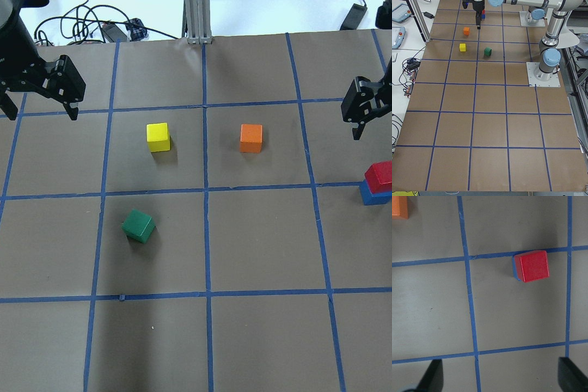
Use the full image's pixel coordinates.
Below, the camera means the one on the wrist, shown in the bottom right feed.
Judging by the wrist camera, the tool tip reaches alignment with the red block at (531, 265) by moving up.
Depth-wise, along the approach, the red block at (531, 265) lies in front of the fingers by 19.5 cm.
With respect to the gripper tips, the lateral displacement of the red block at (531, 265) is 7.2 cm right.
